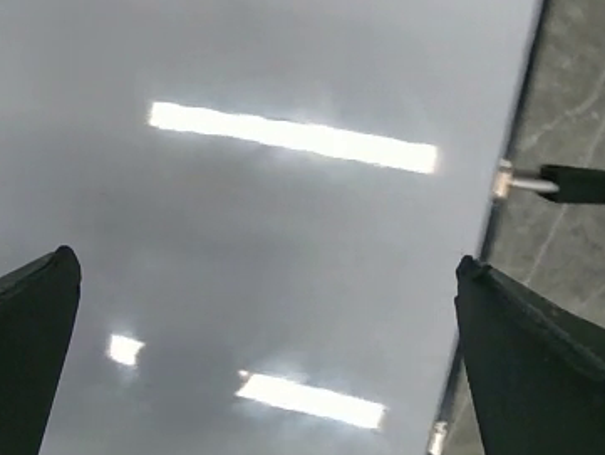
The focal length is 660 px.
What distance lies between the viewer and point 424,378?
266 mm

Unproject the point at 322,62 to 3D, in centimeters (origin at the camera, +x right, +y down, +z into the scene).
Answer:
(0.8, -6.3, 24.9)

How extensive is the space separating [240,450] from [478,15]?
0.635ft

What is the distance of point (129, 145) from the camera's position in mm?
242

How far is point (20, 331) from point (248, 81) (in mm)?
150

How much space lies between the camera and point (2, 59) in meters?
0.234

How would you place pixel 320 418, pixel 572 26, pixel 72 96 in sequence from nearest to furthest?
pixel 72 96 → pixel 320 418 → pixel 572 26

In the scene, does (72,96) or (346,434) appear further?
(346,434)

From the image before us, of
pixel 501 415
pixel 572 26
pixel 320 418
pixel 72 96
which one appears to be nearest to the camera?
pixel 501 415

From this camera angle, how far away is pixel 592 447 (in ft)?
0.274

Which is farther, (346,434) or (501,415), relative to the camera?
(346,434)

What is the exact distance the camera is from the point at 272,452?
259 millimetres

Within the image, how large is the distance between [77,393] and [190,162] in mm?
97

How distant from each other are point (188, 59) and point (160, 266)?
0.256 feet

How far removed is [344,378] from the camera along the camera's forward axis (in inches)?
10.29

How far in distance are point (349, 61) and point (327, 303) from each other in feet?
0.307

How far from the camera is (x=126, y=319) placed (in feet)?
0.813

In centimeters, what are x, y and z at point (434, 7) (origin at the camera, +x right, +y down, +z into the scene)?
(5.2, -8.6, 25.3)

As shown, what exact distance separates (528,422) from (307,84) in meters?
0.171

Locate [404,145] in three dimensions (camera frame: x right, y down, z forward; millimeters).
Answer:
(40, -32, 257)

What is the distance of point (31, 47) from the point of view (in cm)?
23.5

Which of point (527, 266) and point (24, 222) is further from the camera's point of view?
point (527, 266)

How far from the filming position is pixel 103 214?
0.799 feet
